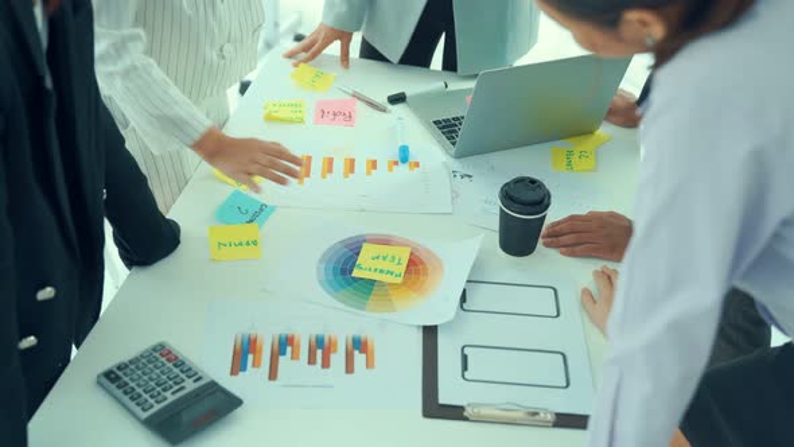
Is the white paper on clipboard at [517, 348]'s width under 0.3m? True or false?

true

What's the minimum gripper opening that fits around the black clipboard at [460, 411] (metres)? A rough figure will do.

about 0.2m

Report the longest visible dimension of the silver laptop. (in metres) A rough figure will do.

about 0.3m

The bar chart printout at [308, 356] and the silver laptop: which of them is farther from the lens?

the silver laptop

i need the depth for the black clipboard at [460, 411]
(in metres) A rough figure will do.

about 1.4m

what depth is the white paper on clipboard at [517, 348] at
(in metres) A rough figure will do.

about 1.5m

